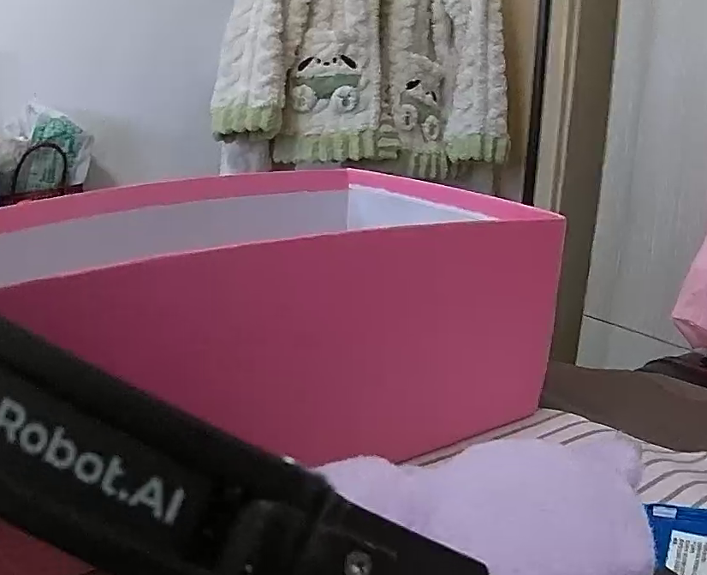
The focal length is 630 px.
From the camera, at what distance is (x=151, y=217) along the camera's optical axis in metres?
0.346

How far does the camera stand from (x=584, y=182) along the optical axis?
96.2 cm

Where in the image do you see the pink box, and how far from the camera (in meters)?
(291, 342), 0.202 meters

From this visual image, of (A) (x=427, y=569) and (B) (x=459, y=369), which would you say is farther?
(B) (x=459, y=369)

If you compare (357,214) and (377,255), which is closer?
(377,255)

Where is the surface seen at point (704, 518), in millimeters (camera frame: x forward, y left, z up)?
(176, -115, -72)

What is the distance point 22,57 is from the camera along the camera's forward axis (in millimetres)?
1163

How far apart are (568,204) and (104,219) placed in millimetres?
812

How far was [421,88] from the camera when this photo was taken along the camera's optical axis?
3.283 feet

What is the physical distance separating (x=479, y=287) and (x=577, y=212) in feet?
2.623

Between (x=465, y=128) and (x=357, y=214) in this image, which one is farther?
(x=465, y=128)

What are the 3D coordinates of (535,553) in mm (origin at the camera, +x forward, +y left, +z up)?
(105, -33, -47)

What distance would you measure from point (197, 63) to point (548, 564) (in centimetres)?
141.8

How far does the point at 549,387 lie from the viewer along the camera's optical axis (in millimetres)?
329

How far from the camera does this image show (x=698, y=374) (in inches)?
25.18

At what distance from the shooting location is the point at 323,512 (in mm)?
90

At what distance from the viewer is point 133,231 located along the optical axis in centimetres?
34.3

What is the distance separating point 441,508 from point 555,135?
98.4 cm
